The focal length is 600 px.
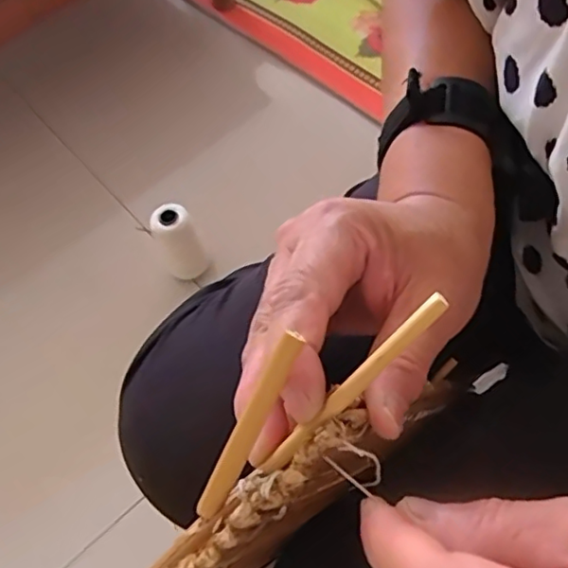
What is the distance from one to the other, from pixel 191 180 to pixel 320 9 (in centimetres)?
38.5

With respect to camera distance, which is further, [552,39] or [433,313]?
[552,39]

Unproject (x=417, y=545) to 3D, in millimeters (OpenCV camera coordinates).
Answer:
(34, 67, 151)

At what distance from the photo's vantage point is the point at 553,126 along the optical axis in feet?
0.875

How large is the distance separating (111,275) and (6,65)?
379 mm

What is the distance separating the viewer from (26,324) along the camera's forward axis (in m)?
1.033

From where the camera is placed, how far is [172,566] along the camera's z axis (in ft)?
0.587

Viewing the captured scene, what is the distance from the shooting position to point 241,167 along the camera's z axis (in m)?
1.191

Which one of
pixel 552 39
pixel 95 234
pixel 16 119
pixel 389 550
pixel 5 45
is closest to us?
pixel 389 550

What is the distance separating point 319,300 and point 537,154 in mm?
161

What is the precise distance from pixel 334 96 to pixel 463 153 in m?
0.959

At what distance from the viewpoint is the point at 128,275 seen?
1.129m

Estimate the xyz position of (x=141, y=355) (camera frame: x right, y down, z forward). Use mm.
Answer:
(-74, 37, 319)

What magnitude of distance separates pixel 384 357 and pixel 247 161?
1.055 meters

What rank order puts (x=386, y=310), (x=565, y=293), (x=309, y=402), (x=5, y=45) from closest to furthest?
(x=309, y=402)
(x=386, y=310)
(x=565, y=293)
(x=5, y=45)

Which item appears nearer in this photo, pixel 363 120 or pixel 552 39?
pixel 552 39

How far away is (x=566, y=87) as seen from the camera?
0.821ft

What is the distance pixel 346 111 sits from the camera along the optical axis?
1.191 metres

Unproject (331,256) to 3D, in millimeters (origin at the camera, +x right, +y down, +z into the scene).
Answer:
(16, -9, 201)

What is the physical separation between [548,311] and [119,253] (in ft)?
2.917

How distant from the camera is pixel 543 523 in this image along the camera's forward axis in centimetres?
15.9

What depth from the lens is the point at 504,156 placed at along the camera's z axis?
0.309 metres

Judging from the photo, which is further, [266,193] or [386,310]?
[266,193]
